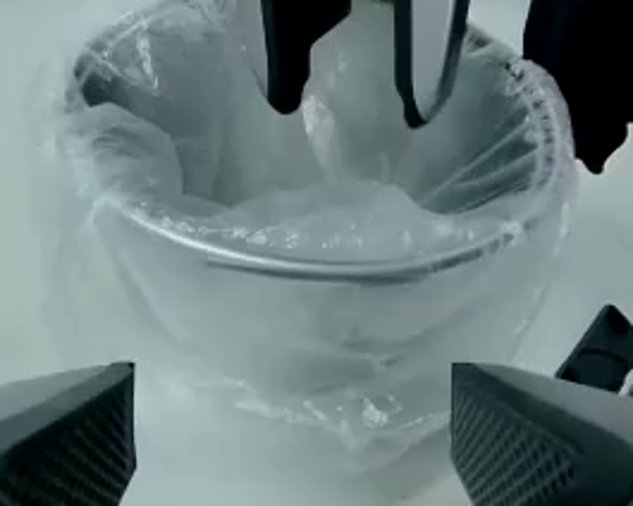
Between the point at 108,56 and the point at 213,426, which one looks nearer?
the point at 108,56

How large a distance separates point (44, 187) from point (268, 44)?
0.490 m

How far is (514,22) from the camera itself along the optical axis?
1058mm

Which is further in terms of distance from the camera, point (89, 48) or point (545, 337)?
point (545, 337)

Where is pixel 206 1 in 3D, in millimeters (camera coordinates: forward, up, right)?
(189, 160, -69)

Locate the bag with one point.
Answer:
[306, 227]

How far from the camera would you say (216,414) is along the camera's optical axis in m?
0.343

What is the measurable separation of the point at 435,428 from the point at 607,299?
348 mm

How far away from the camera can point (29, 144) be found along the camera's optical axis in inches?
19.29

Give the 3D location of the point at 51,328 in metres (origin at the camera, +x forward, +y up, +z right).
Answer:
(0.354, -0.095, -0.300)

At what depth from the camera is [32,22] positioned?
72.9 cm

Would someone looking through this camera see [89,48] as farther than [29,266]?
No

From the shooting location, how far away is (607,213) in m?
0.575

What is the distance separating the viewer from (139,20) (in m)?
0.167

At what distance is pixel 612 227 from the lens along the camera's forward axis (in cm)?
55.8

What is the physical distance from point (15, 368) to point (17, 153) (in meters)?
0.373

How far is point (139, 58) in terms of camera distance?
0.172m

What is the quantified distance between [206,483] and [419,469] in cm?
20.4
